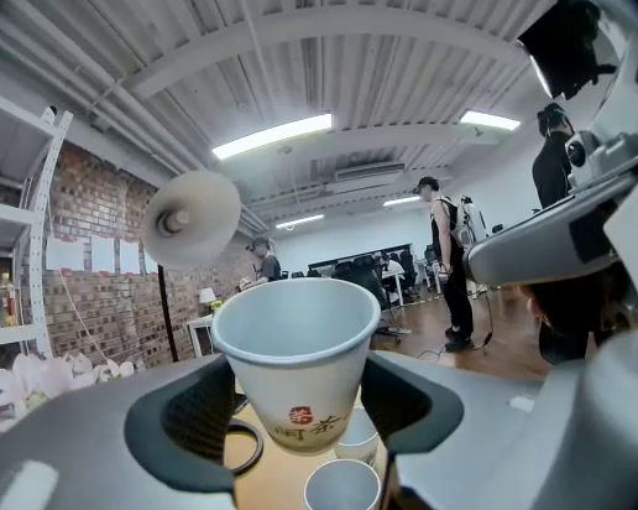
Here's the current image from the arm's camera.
Now find how far the spot at (349, 250) is from the spot at (286, 310). Measure in feet. No need to be exact. Write numbers in words.

seventeen feet

Please report the distance between the lens and the spot at (299, 103). Measure in feet. No need to be exact. Write numbers in words.

six feet

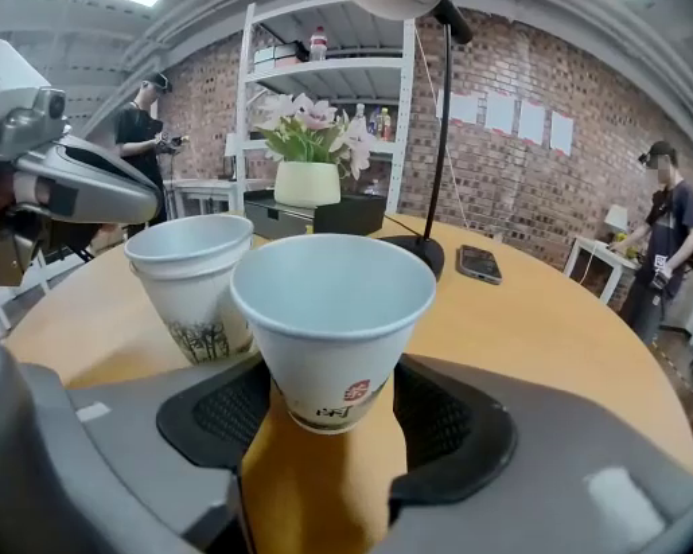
Now find how far the spot at (403, 75) is from the spot at (205, 159). Measure in feet. No need to be exact. Write numbers in words.

seven feet

Please report the distance between the lens and the spot at (180, 124). Measure in feet. No need to be exact. Write numbers in words.

five feet

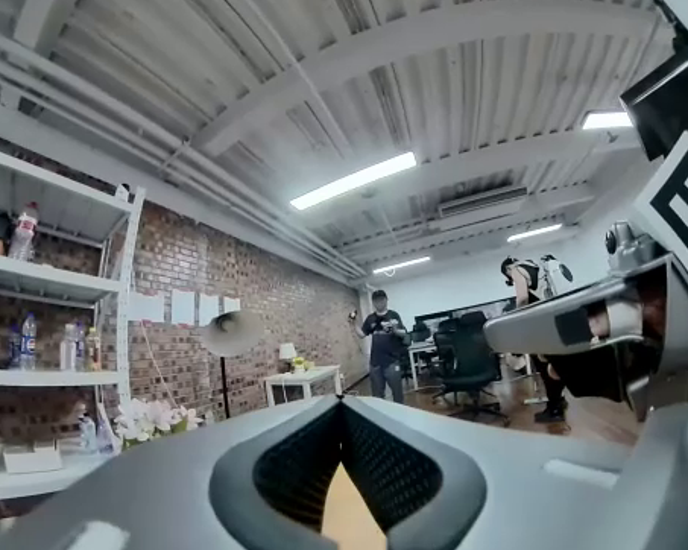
Now find how far the spot at (394, 246) is from the spot at (299, 142). Measure in feet. No need to be exact. Write numbers in words.

nine feet

Please report the distance between the lens and the spot at (302, 348). Measure in feet. No need to be exact. Write numbers in words.

ten feet

